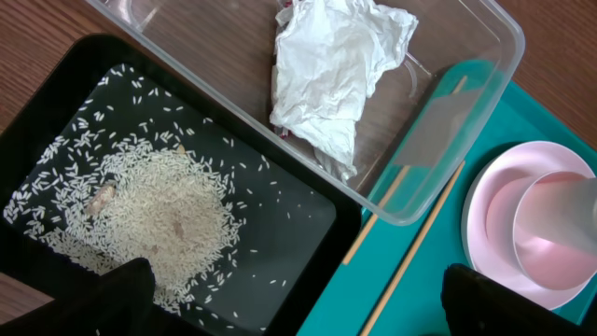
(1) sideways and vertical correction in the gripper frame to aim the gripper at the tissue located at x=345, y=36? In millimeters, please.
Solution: 38 mm to the right, 60 mm up
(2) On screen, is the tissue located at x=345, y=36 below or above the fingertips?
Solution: above
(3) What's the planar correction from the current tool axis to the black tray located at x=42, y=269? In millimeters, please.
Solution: 206 mm to the left, 105 mm down
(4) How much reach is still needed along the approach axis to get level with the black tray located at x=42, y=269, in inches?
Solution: 4.3 in
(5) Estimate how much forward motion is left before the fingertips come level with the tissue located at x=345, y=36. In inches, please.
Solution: 8.3 in
